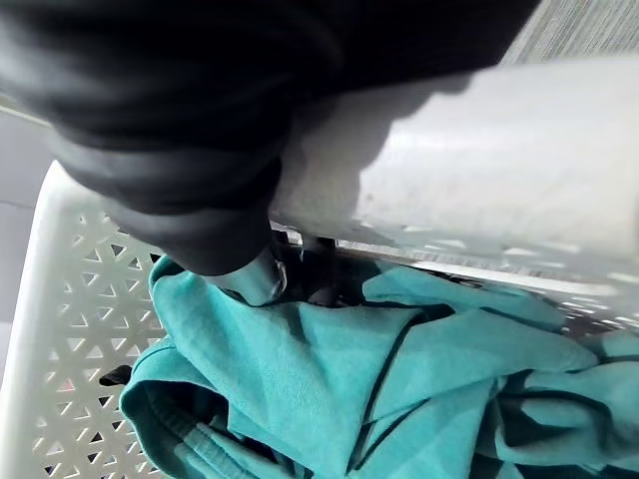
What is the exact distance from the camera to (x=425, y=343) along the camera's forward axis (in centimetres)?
8.9

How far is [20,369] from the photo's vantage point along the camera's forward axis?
12.6 cm

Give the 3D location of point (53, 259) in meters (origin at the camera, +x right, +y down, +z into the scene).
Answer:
(-0.109, 0.004, 0.125)

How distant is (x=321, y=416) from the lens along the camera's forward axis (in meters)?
0.093

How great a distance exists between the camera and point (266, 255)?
0.272 ft

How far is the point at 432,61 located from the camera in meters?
0.063

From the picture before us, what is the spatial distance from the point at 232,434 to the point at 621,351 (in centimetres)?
12.8

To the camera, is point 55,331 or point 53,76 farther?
point 55,331

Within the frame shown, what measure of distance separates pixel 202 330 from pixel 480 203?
9.3 cm

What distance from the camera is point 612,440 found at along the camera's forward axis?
8.2 centimetres

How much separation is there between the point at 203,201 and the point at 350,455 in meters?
0.090

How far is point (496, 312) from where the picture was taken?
0.306 ft

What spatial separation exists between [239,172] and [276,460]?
0.109 m

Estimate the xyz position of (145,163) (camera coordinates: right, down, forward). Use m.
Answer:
(-0.024, -0.012, 0.043)

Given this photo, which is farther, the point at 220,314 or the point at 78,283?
the point at 78,283

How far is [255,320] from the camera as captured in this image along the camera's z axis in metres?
0.097

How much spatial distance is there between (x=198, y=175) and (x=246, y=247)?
21 millimetres

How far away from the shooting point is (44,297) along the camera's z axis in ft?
0.415

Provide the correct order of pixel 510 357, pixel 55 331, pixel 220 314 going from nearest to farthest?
pixel 510 357, pixel 220 314, pixel 55 331

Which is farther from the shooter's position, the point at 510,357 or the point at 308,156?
the point at 510,357

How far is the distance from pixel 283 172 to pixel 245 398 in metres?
0.077

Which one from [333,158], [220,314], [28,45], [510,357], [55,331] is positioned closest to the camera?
[28,45]

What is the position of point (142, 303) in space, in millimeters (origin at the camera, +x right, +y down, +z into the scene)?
(-87, 27, 154)
